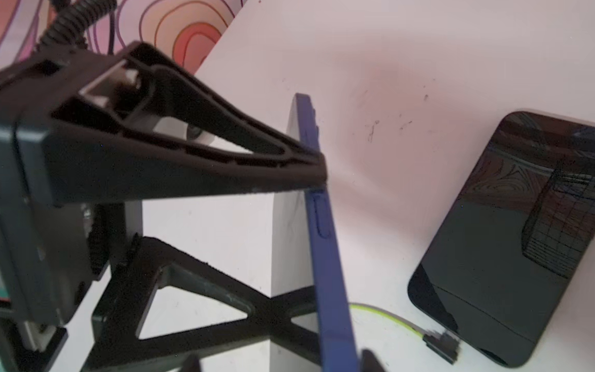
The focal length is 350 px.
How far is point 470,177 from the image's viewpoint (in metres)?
0.252

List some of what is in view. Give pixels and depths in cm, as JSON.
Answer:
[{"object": "dark plug", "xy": [440, 340], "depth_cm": 22.0}]

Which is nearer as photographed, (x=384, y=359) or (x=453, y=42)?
(x=384, y=359)

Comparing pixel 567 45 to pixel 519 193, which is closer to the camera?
pixel 519 193

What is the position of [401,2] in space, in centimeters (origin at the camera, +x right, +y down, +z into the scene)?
(11.0, -18.3, 36.7)

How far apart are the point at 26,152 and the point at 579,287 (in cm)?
26.3

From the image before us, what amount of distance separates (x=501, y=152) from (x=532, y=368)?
0.414 ft

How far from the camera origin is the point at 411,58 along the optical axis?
329mm

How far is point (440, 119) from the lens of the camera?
289mm

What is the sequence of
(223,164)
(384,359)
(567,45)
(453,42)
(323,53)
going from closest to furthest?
1. (223,164)
2. (384,359)
3. (567,45)
4. (453,42)
5. (323,53)

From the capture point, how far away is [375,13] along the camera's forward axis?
0.378m

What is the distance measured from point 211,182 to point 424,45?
29.9 centimetres

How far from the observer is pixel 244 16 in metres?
0.503

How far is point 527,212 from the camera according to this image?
0.746 feet

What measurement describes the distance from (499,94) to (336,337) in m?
0.266

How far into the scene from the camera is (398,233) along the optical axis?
264mm

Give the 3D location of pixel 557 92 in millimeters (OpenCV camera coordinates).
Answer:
(187, -64, 257)

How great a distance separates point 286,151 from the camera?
11.6 centimetres
